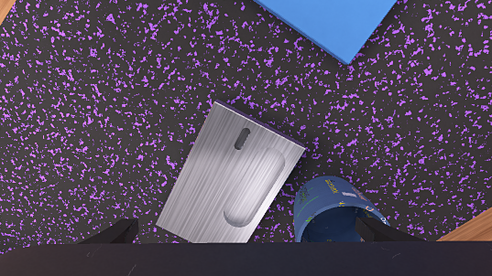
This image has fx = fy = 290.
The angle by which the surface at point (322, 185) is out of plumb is 5°.
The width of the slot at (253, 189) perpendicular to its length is 0.020 metres.
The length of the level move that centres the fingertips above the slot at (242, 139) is 0.030 metres.
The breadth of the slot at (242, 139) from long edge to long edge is 0.005 metres.
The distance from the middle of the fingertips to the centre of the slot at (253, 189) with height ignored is 0.004 metres.
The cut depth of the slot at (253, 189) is 0.005 metres.
